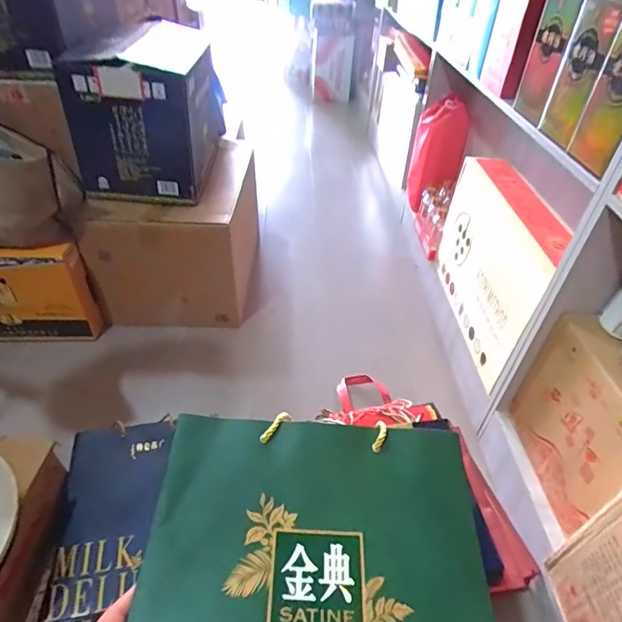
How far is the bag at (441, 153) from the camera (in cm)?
143.2
